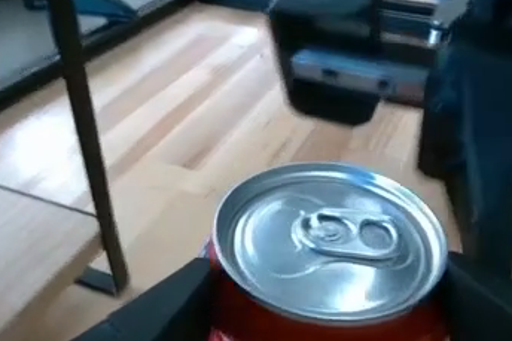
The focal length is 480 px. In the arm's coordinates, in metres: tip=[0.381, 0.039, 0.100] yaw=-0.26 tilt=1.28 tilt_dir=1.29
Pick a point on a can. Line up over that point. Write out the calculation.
Can: pixel (329, 244)
Where the gripper would land: (329, 280)
Offset right in the image ≈ -0.001 m
Offset up in the image ≈ -0.002 m
Image right, in the arm's axes = (cos(yaw), sin(yaw)) = (cos(-0.26), sin(-0.26)) = (0.966, -0.257)
Image up, in the arm's axes = (-sin(yaw), cos(yaw)) = (0.257, 0.966)
Move = offset right × image right + offset up × image up = -0.001 × (0.966, -0.257) + (-0.002) × (0.257, 0.966) = (-0.001, -0.002) m
Target = tip + move = (0.381, 0.039) + (-0.001, -0.002) = (0.380, 0.037) m
Length of the move = √((-0.001)² + (-0.002)²) = 0.002 m
Lined up before moving (within 0.02 m)? 0.002 < 0.02, so yes
